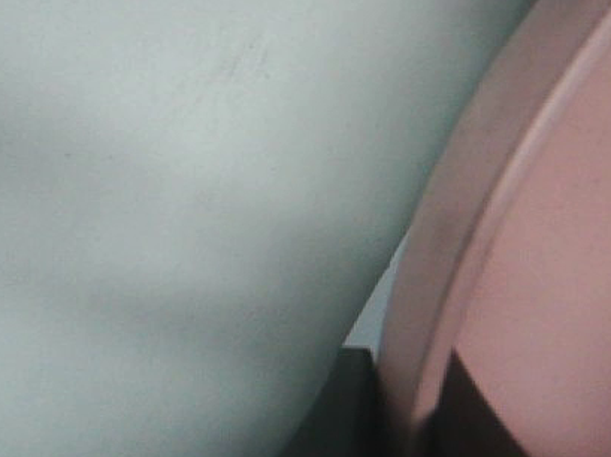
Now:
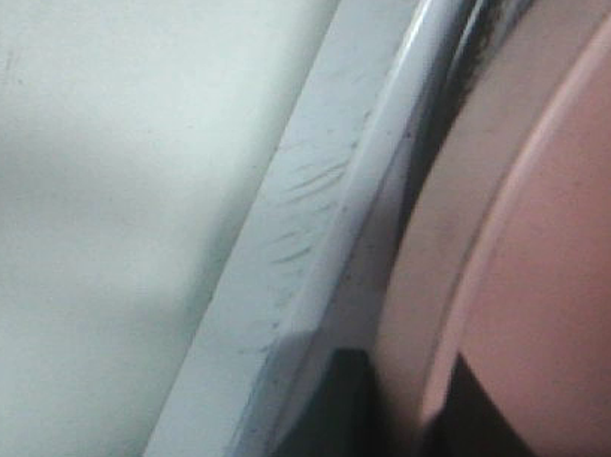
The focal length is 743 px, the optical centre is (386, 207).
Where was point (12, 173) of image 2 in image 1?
[249, 151]
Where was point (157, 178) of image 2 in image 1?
[350, 167]
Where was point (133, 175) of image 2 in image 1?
[334, 162]
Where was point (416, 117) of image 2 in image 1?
hidden
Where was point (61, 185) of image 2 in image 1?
[281, 165]
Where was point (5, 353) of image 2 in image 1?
[217, 299]
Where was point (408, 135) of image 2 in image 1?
hidden
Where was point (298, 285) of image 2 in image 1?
hidden
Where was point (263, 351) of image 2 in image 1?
hidden
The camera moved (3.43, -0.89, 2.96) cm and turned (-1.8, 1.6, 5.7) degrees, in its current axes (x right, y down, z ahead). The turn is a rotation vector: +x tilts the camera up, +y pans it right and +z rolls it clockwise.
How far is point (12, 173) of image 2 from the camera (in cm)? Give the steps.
Match in image 1: (249, 151)
Lens distortion: small
Corrected for the turn = (249, 151) rotated by (1.8, -1.6, -5.7) degrees = (221, 142)
Disparity in x = 221 - 12 = 209 px
Pixels from centre = 221 - 386 = -165 px
Depth = (focal length × move right - pixels from centre × move ahead) / disparity = (743 × 3.43 - (-165) × 2.96) / 209 = (2548.49 - (-488.4)) / 209 = 3036.89 / 209 = 14.5 cm
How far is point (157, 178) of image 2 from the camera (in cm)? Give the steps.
Match in image 1: (350, 167)
Lens distortion: small
Corrected for the turn = (350, 167) rotated by (1.8, -1.6, -5.7) degrees = (324, 148)
Disparity in x = 324 - 157 = 167 px
Pixels from centre = 324 - 386 = -62 px
Depth = (focal length × move right - pixels from centre × move ahead) / disparity = (743 × 3.43 - (-62) × 2.96) / 167 = (2548.49 - (-183.52)) / 167 = 2732.01 / 167 = 16.4 cm
